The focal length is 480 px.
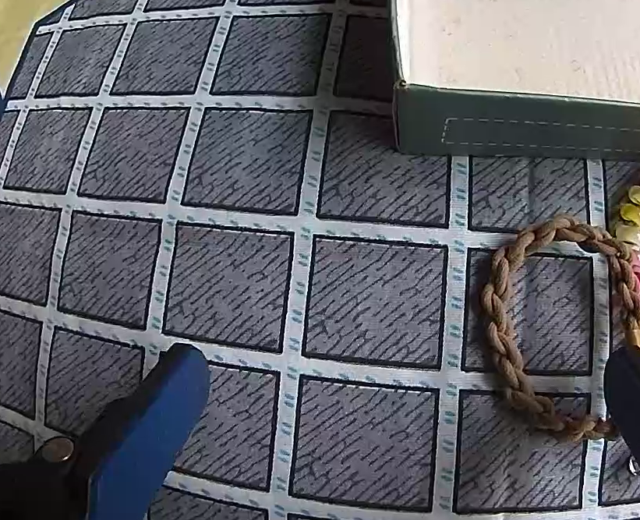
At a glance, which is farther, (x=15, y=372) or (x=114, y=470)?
(x=15, y=372)

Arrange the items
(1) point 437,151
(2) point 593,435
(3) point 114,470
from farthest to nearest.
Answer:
(1) point 437,151
(2) point 593,435
(3) point 114,470

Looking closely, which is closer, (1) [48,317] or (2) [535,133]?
(2) [535,133]

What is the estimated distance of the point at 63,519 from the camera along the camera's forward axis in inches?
2.36

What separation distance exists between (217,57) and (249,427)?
12.0 cm

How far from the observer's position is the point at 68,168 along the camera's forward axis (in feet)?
0.510

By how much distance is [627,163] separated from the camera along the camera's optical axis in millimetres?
125

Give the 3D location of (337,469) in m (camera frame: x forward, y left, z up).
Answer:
(0.121, -0.003, -0.056)

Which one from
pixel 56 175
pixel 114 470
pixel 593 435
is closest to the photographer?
pixel 114 470

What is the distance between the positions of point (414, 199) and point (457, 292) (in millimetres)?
29

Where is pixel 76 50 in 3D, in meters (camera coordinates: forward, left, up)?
(0.169, 0.106, 0.082)

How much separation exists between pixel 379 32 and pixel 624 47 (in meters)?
0.087

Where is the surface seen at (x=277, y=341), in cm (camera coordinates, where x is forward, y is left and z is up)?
(13.2, 1.2, -2.2)

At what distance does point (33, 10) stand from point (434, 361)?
23.3 cm

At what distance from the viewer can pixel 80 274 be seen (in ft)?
0.479

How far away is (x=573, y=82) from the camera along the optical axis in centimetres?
13.1

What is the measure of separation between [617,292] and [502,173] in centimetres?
4.9

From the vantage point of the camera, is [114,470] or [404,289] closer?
[114,470]

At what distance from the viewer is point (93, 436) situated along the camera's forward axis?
0.079m

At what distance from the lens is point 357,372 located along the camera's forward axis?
0.416ft

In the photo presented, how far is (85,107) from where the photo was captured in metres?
0.161

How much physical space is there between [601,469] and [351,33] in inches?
6.19

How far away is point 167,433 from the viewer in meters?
0.095
